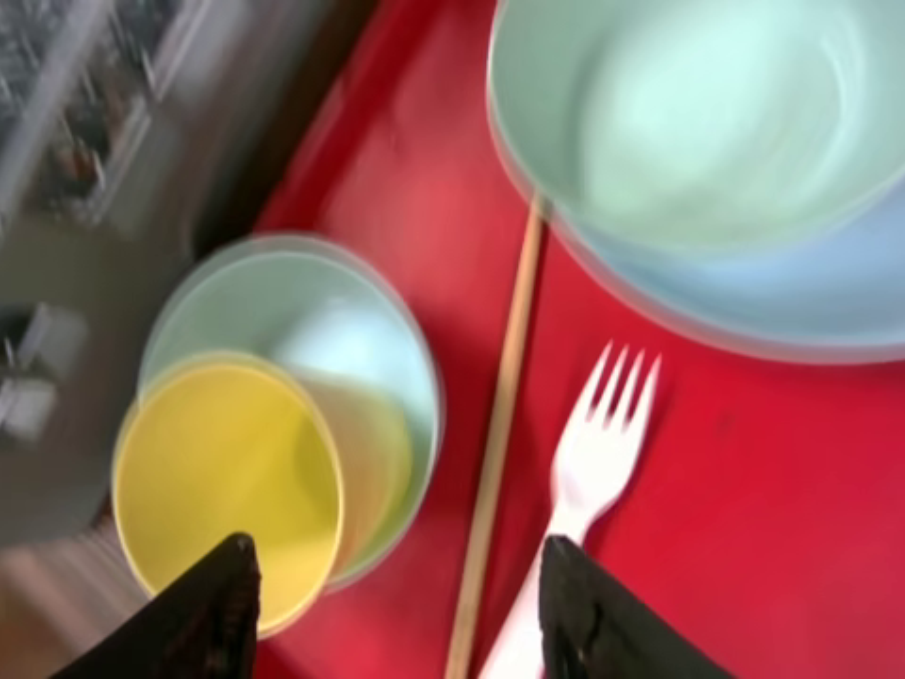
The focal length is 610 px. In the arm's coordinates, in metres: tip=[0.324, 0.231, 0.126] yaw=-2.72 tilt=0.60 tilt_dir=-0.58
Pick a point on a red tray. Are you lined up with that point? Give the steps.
Red tray: at (804, 530)
Spot straight below the gripper: (525, 459)
Offset right in the image ≈ 0.086 m
Offset up in the image ≈ -0.018 m
Image right, in the arm's axes = (cos(yaw), sin(yaw)) = (cos(-2.72), sin(-2.72)) = (-0.912, -0.409)
Image up, in the arm's axes = (-sin(yaw), cos(yaw)) = (0.409, -0.912)
Move = offset right · image right + offset up · image up = 0.086 · (-0.912, -0.409) + (-0.018) · (0.409, -0.912) = (-0.086, -0.019) m
New position = tip + move = (0.324, 0.231) + (-0.086, -0.019) = (0.238, 0.212) m
Distance to move = √((-0.086)² + (-0.019)²) = 0.088 m
Lined up (within 0.02 m)? 0.088 ≥ 0.02, so no
